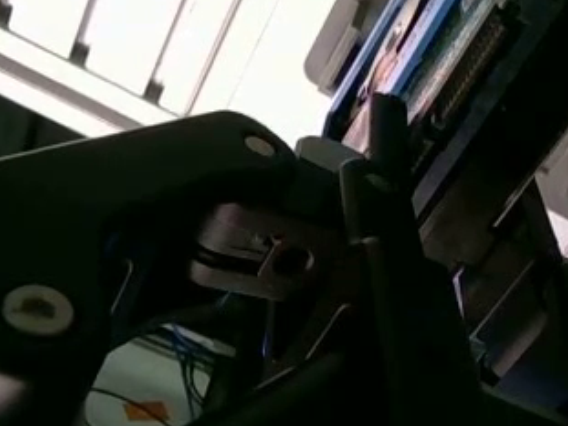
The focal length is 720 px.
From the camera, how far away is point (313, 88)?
367 mm

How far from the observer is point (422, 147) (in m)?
0.14

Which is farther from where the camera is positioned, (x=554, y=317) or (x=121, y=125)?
(x=121, y=125)

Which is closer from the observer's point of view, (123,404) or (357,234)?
(357,234)

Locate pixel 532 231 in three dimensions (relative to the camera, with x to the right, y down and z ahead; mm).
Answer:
(46, 3, 130)

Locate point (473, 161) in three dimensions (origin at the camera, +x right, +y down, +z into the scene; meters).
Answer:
(0.035, -0.009, 0.129)

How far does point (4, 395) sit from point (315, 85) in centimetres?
30.9

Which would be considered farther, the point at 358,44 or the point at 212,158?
the point at 358,44

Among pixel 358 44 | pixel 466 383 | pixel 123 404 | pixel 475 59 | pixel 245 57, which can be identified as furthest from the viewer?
pixel 123 404

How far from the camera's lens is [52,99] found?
0.39 m

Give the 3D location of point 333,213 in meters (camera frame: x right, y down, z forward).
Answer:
(0.008, 0.000, 0.116)

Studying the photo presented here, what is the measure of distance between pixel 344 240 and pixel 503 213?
0.04m

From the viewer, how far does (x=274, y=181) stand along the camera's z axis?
4.35 inches

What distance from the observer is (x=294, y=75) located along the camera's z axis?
36.5cm

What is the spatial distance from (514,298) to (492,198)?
0.02 metres

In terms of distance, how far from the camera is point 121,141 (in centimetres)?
10.3

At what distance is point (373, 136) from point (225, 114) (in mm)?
31

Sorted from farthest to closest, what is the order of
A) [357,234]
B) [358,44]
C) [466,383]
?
[358,44] > [357,234] > [466,383]

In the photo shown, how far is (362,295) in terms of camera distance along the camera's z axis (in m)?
0.09

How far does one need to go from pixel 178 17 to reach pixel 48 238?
0.29 metres

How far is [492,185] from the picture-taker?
130 mm

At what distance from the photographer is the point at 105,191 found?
0.306 feet

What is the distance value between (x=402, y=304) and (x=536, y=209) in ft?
0.20
